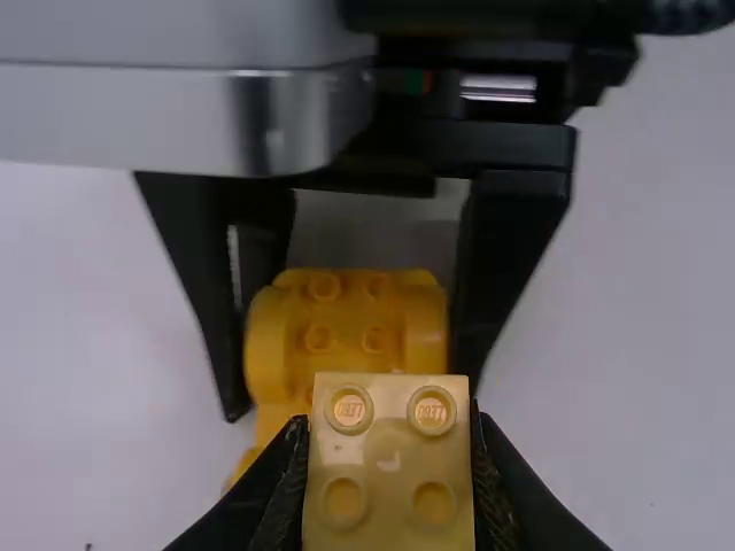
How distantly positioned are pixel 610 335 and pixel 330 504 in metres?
0.11

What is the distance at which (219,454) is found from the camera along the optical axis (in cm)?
14.3

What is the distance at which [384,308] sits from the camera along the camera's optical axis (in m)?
0.12

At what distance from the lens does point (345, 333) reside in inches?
4.83

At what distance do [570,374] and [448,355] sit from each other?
2.11 inches

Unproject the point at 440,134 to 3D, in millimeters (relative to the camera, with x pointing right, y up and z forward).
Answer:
(13, 30, 94)

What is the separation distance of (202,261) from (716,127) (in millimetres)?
202

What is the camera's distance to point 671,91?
0.19 metres

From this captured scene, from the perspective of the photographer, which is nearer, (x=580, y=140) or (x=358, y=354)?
(x=358, y=354)

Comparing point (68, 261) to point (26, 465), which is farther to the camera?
point (68, 261)

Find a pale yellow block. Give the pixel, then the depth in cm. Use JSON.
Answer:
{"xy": [391, 457], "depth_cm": 8.6}

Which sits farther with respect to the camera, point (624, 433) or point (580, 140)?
point (580, 140)

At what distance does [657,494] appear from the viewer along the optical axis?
0.13m

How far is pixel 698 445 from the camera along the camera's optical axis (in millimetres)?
134

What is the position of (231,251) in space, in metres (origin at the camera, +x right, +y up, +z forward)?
(-0.039, 0.007, 0.119)

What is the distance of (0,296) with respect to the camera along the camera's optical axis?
0.17 m

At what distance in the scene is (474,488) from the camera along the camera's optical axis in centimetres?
7.7

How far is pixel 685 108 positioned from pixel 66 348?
0.26 metres
